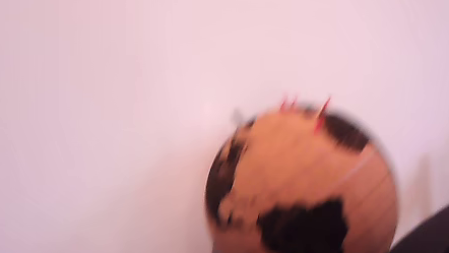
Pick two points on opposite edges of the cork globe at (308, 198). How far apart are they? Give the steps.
Actual size ~ 22.8 cm
Edges: (206, 185), (397, 210)
Size in pixels = sqrt((397 - 206)**2 + (210 - 185)**2) = 193 px
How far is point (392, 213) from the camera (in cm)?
54.3
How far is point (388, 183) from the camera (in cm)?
53.8
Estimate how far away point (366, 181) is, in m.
0.511
